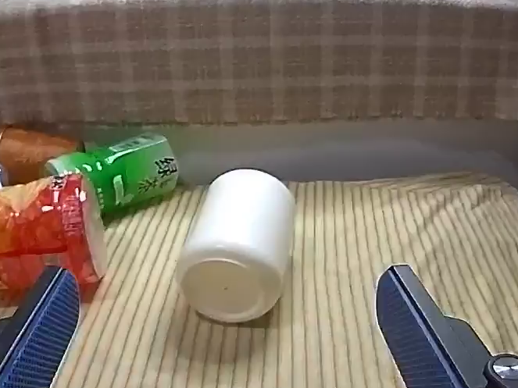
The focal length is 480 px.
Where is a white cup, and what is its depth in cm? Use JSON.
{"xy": [235, 254], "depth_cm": 28.4}
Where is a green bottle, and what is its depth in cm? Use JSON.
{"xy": [130, 172], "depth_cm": 42.2}
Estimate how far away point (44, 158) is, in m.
0.44
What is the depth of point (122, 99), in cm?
46.2
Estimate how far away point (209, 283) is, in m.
0.29
